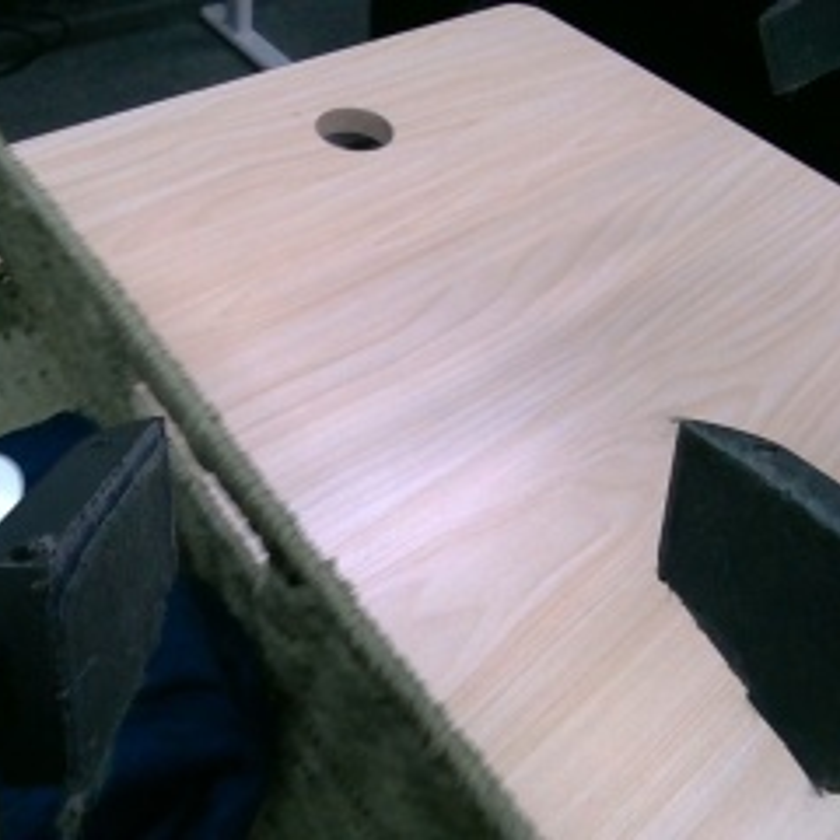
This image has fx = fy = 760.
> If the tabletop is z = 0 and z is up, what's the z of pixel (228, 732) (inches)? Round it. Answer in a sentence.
Its height is 2 inches.
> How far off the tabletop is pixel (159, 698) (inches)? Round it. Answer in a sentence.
Its height is 2 inches.
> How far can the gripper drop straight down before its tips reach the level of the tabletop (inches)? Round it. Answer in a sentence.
The tips are 7 inches up.
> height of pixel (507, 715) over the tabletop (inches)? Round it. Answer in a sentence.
It's 0 inches up.
